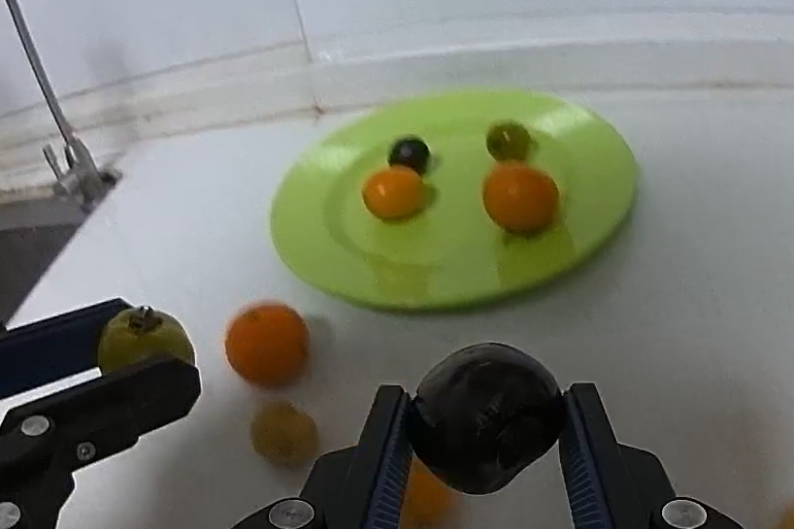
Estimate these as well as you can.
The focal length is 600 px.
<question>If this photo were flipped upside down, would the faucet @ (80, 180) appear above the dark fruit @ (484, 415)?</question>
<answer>No.</answer>
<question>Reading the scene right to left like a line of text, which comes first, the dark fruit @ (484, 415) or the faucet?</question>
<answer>The dark fruit.</answer>
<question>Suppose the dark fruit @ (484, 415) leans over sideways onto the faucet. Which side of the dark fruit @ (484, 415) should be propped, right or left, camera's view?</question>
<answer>Left.</answer>
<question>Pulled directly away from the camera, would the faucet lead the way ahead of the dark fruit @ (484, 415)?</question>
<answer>Yes.</answer>
